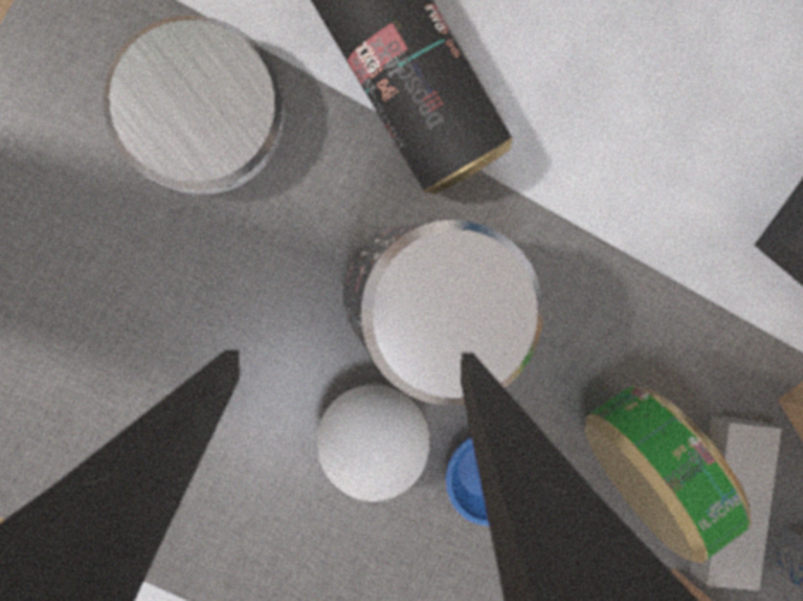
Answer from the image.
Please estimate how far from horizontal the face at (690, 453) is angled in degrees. 30°.
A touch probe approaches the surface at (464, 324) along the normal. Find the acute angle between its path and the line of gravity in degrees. 0°.
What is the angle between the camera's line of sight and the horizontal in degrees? 80°.
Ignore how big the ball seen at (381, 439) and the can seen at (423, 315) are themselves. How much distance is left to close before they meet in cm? 1.2 cm.
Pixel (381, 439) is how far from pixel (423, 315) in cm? 8.5 cm.
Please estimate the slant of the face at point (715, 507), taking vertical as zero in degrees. 86°.
